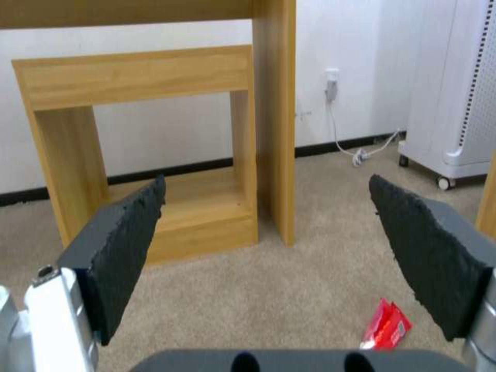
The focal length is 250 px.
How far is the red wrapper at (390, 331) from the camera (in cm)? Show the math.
Actual size: about 8.0 cm
Edge pixels: (370, 322), (403, 337)
Apparent size = sqrt((403 - 370)^2 + (337 - 322)^2) = 36 px
Distance = focal length * actual size / apparent size = 250 * 8.0 / 36 = 55.6 cm
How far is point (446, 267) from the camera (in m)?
0.080
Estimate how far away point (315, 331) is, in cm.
60.8
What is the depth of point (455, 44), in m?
0.999
